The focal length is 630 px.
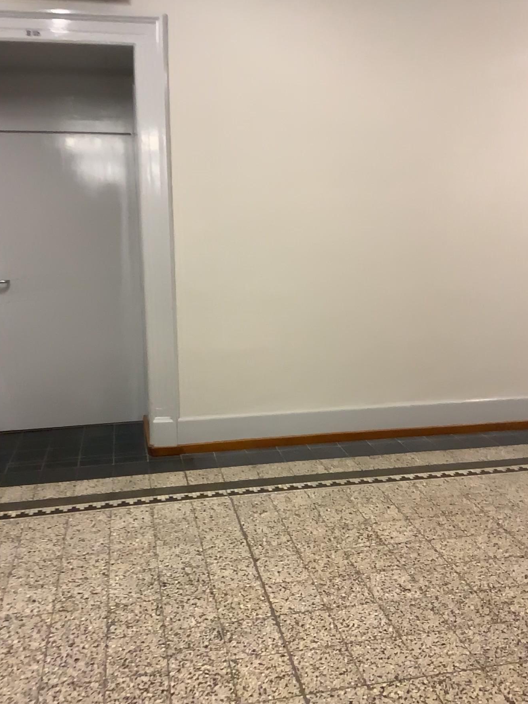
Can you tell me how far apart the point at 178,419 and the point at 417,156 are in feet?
7.20

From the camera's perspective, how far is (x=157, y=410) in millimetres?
3880

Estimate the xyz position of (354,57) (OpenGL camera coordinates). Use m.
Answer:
(0.53, 1.73, -3.70)

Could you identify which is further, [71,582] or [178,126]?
[178,126]

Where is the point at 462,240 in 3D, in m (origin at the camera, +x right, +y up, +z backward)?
(1.28, 0.72, -4.10)

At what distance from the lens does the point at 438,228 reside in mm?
4052

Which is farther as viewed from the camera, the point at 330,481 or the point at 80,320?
the point at 80,320

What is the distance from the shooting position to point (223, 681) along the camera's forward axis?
202cm

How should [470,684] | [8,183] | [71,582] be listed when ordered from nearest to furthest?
1. [470,684]
2. [71,582]
3. [8,183]

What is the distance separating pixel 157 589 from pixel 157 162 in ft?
7.51

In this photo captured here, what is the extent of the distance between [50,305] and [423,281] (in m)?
2.48

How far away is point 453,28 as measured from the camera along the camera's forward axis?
380cm

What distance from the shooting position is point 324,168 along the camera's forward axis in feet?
12.5

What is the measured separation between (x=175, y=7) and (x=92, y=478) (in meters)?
2.64

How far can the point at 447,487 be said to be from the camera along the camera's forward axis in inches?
136

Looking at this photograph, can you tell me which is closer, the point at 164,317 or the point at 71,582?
the point at 71,582

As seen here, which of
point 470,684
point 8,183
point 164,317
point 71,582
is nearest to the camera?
point 470,684

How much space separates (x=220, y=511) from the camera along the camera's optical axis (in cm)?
316

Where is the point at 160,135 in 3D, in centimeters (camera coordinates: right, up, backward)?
(-58, 122, -355)

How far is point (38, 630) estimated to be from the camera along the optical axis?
7.43ft

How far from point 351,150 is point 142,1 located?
1.43m

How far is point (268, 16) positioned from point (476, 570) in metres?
3.06

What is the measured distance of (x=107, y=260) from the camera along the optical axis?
4.28m
